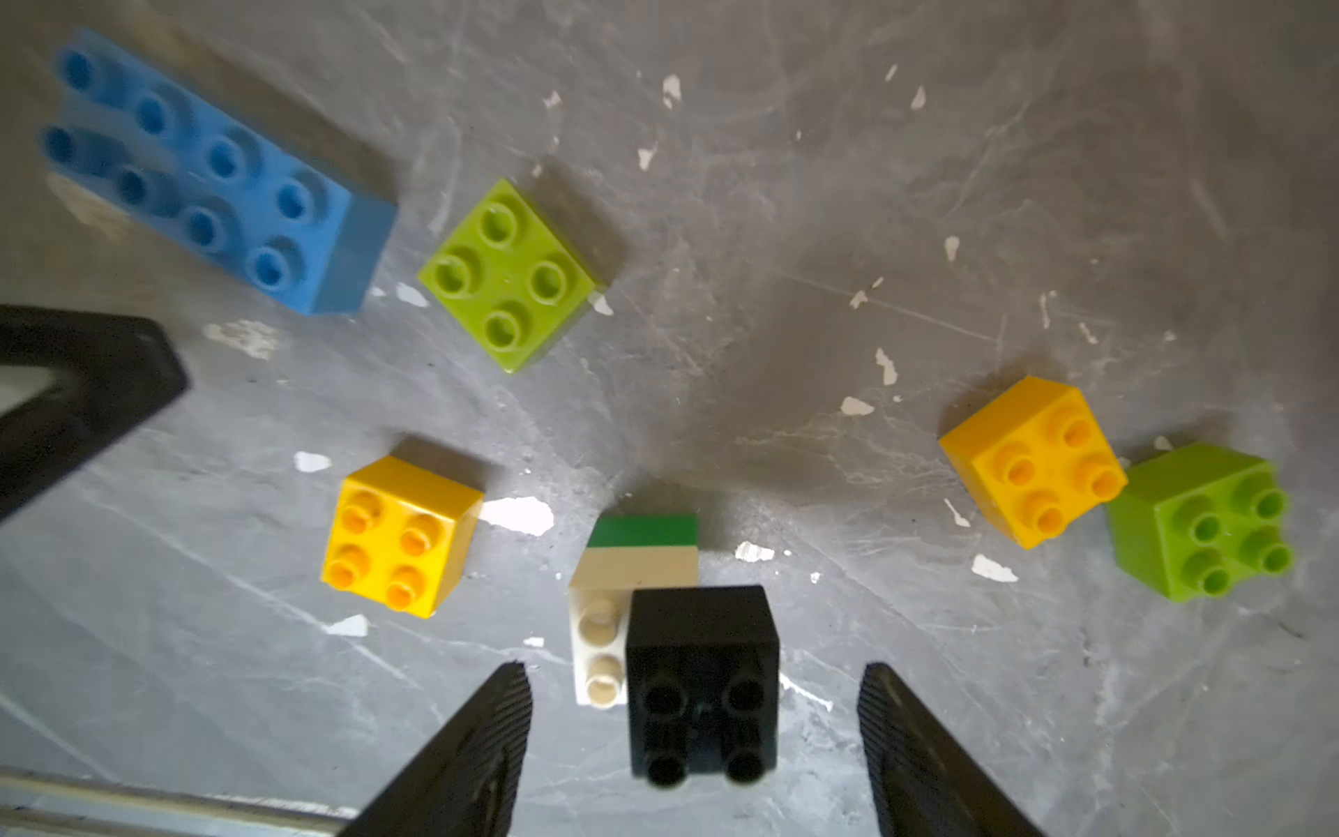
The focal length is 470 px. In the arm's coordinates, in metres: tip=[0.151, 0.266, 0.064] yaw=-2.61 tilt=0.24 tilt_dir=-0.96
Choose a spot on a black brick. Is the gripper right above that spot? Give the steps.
Black brick: pixel (700, 638)
Spot straight below the gripper: (688, 686)
Error right in the image ≈ 0.002 m
Error up in the image ≈ 0.011 m
Image right, in the arm's axes = (cos(yaw), sin(yaw)) = (cos(-2.61), sin(-2.61)) = (-0.862, -0.507)
Image up, in the arm's axes = (-sin(yaw), cos(yaw)) = (0.507, -0.862)
Move = error right × image right + error up × image up = 0.002 × (-0.862, -0.507) + 0.011 × (0.507, -0.862) = (0.004, -0.010) m
Target = tip + move = (0.151, 0.266) + (0.004, -0.010) = (0.155, 0.256) m
Distance to move = √(0.004² + (-0.010)²) = 0.011 m
Lined up (within 0.02 m)? 0.011 < 0.02, so yes
